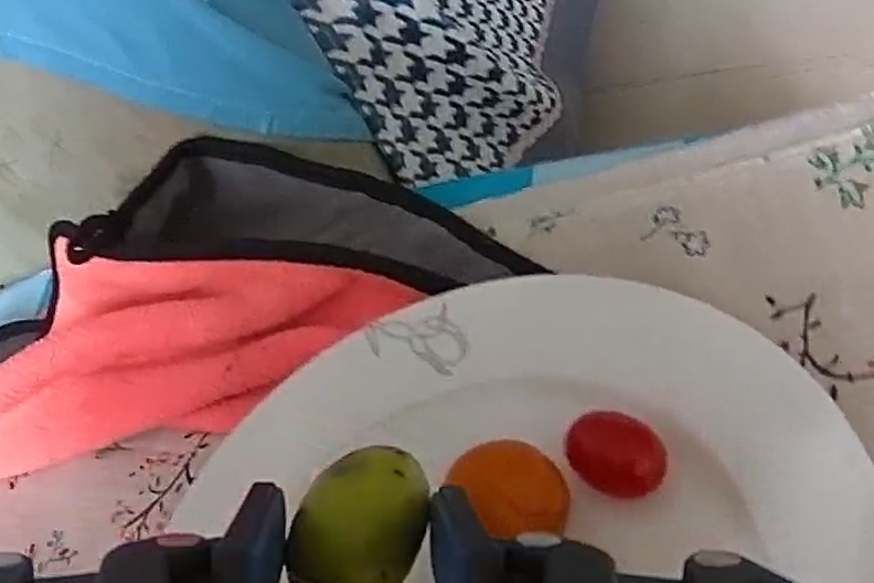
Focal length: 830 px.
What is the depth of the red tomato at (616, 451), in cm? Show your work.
Real size ≈ 2.0 cm
Opposite edges: (603, 494), (629, 415)
Apparent size = √((629 − 603)² + (494 − 415)²) = 83 px
Distance = focal length × real size ÷ apparent size = 830 × 2.0 ÷ 83 = 20.0 cm
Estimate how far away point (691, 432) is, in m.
0.189
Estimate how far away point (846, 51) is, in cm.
65.0
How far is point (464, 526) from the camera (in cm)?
11.1
